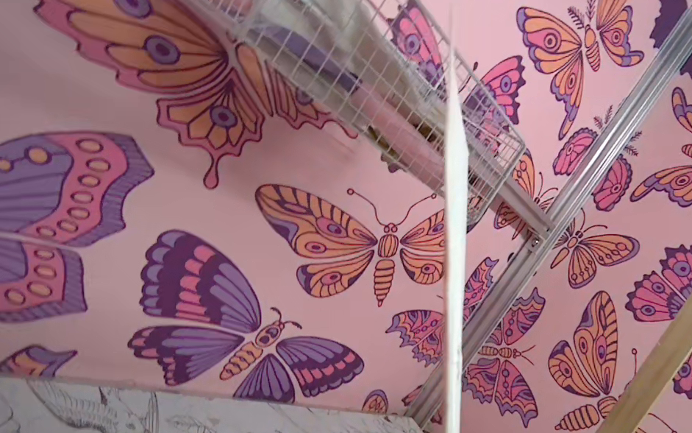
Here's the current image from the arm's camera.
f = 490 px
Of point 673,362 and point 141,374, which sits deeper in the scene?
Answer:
point 141,374
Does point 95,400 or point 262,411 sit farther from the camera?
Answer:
point 262,411
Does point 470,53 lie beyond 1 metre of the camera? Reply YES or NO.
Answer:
NO
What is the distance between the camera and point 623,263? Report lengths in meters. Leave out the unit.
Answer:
0.738
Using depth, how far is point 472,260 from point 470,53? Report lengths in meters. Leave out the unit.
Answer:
0.323
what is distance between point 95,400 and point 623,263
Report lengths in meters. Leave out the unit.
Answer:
0.725
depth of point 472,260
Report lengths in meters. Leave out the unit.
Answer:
0.798
